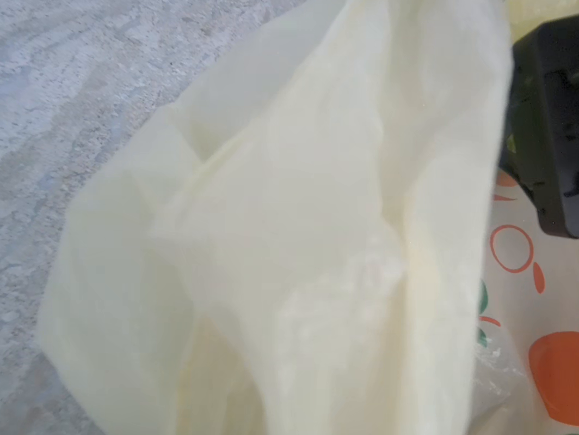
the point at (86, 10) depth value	0.24 meters
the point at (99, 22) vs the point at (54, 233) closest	The point at (54, 233)
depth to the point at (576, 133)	0.09 meters
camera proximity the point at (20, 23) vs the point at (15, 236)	The point at (15, 236)
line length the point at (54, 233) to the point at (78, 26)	0.12 meters
